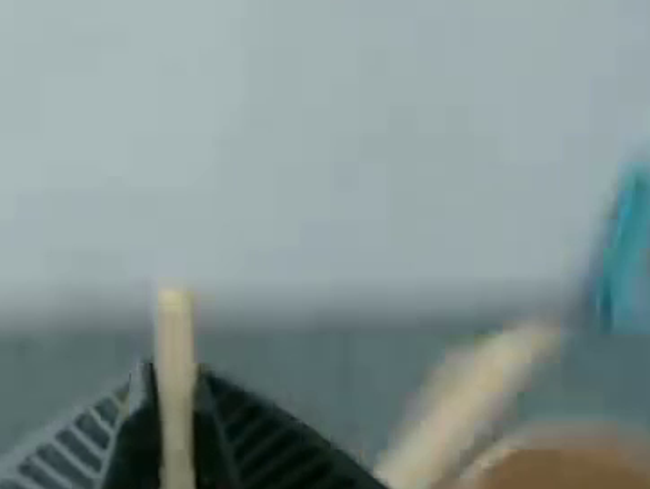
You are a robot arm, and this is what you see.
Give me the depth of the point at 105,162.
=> 16.3 inches.
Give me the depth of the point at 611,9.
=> 17.5 inches.
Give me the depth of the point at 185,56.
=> 15.7 inches.
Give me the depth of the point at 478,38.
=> 17.1 inches.
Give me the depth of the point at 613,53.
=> 18.2 inches.
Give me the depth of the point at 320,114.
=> 17.2 inches.
